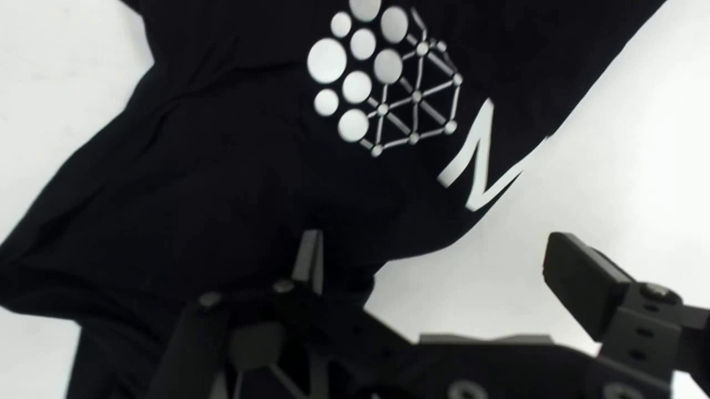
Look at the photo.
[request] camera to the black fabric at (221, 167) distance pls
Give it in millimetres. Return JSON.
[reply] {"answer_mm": 258}
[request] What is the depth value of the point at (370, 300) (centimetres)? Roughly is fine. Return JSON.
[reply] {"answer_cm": 30}
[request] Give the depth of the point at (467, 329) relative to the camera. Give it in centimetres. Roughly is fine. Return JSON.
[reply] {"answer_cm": 31}
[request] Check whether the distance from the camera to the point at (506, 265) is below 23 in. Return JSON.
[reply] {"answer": true}
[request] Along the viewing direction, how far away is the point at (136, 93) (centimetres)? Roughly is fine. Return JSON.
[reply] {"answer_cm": 26}
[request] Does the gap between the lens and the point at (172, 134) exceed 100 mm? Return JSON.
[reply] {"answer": true}
